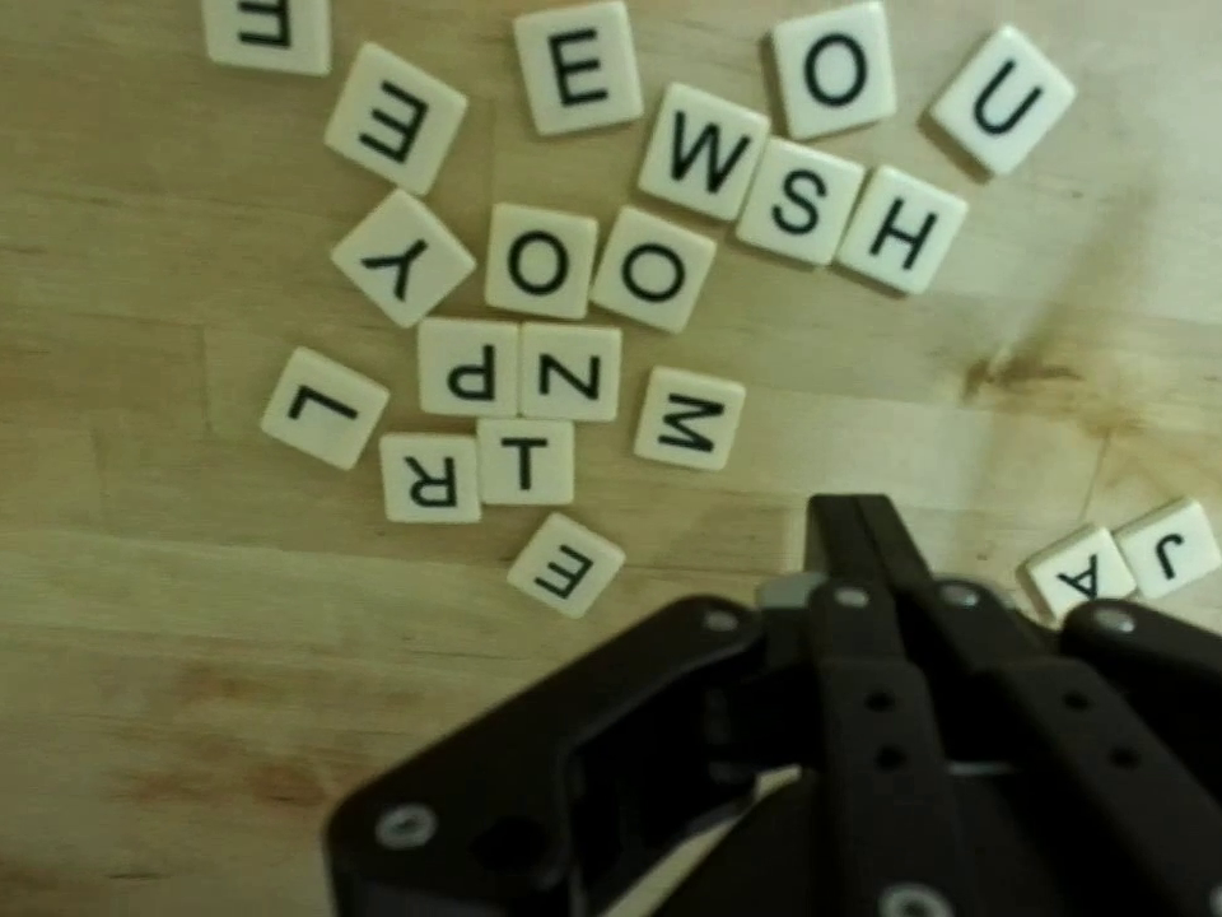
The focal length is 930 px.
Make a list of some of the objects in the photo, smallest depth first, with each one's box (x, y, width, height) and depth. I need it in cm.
white letter tile: [513, 1, 131, 135]; 15.5 cm
white letter tile: [325, 43, 143, 153]; 15.7 cm
white letter tile: [771, 1, 126, 139]; 15.8 cm
white letter tile: [931, 25, 145, 151]; 16.2 cm
white letter tile: [639, 83, 131, 139]; 16.3 cm
white letter tile: [331, 190, 145, 139]; 16.6 cm
white letter tile: [737, 138, 129, 128]; 16.7 cm
white letter tile: [485, 204, 115, 116]; 16.9 cm
white letter tile: [838, 166, 129, 129]; 17.0 cm
white letter tile: [591, 206, 127, 128]; 17.1 cm
white letter tile: [418, 318, 101, 100]; 17.6 cm
white letter tile: [521, 323, 101, 100]; 17.8 cm
white letter tile: [261, 348, 129, 122]; 17.8 cm
white letter tile: [634, 367, 112, 104]; 18.4 cm
white letter tile: [477, 419, 98, 87]; 18.5 cm
white letter tile: [379, 434, 103, 89]; 18.5 cm
white letter tile: [508, 513, 118, 106]; 19.5 cm
white letter tile: [1025, 525, 110, 95]; 20.5 cm

